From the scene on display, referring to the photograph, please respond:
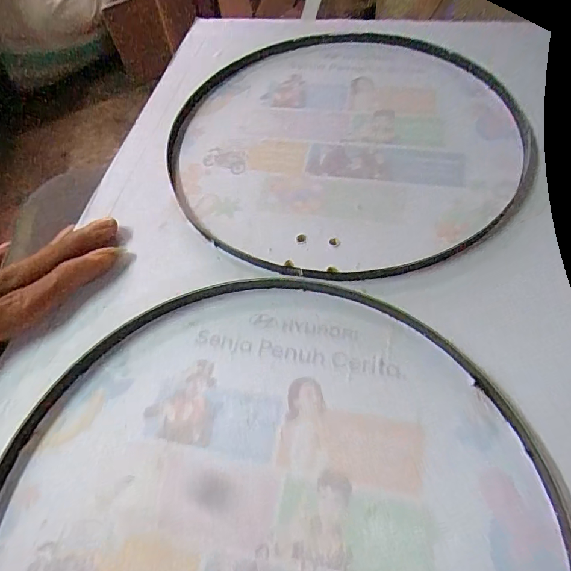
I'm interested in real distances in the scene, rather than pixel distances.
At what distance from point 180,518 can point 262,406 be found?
0.049 meters

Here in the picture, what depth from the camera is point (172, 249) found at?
0.218 meters

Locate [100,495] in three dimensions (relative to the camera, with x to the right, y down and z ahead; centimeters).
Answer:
(-6.9, 7.9, 15.9)

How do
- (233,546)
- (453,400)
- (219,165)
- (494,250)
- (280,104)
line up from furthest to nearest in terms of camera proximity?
(280,104) → (219,165) → (494,250) → (453,400) → (233,546)

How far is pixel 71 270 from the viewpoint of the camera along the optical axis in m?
0.203

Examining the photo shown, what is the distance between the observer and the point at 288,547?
14.5cm

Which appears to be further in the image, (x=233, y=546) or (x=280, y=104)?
(x=280, y=104)

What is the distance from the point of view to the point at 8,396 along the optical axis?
0.187 meters

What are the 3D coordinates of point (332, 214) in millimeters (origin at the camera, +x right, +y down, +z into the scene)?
(24, -37, 218)

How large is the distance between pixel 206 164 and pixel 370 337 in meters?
0.141

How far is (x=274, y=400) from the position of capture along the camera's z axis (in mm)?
172

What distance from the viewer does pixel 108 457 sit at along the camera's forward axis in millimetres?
167

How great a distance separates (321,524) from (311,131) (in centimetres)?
20.2

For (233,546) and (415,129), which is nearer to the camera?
(233,546)

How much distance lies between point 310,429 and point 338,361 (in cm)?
3.1

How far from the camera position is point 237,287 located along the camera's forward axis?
0.654 feet

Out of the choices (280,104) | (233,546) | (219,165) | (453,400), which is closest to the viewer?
(233,546)

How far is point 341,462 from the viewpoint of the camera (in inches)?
6.19

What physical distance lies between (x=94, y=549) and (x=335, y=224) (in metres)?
0.167

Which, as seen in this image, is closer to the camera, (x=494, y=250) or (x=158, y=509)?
(x=158, y=509)

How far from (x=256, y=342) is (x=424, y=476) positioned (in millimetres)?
83

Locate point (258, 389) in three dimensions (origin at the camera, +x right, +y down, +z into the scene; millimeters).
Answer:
(-11, 43, 175)

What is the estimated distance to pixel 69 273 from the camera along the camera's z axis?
0.202m
